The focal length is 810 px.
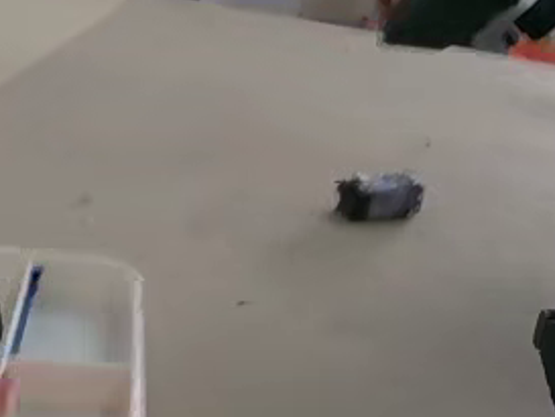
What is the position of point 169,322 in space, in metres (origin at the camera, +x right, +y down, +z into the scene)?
(-0.036, 0.038, 0.265)

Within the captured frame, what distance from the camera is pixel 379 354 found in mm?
268

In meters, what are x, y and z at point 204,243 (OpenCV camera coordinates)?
(-0.030, 0.014, 0.326)

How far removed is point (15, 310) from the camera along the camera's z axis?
0.804ft

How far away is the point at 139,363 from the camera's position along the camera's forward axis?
22.5 cm

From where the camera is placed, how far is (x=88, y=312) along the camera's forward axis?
0.261 metres

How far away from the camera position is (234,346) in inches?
10.21

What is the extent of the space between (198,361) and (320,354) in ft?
0.136

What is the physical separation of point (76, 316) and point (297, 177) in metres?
0.170

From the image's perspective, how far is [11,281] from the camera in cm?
26.9

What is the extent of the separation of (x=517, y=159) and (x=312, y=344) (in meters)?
0.256

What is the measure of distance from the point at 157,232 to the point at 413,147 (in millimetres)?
194

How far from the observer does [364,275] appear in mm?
321

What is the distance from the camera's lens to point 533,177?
0.459m

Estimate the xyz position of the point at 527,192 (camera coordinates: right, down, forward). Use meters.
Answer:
(0.131, -0.008, 0.437)

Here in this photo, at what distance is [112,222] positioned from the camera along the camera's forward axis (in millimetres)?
327
